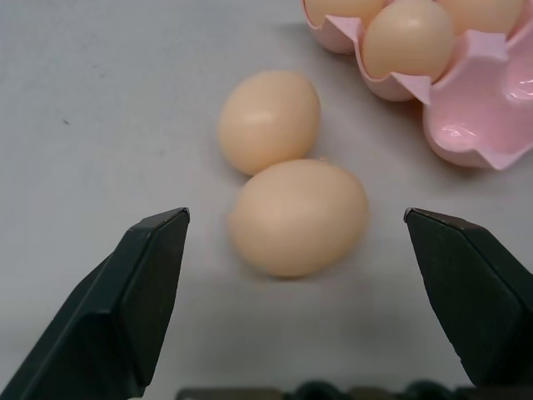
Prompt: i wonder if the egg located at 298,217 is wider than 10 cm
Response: No.

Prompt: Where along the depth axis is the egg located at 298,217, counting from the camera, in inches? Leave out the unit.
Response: 3.8

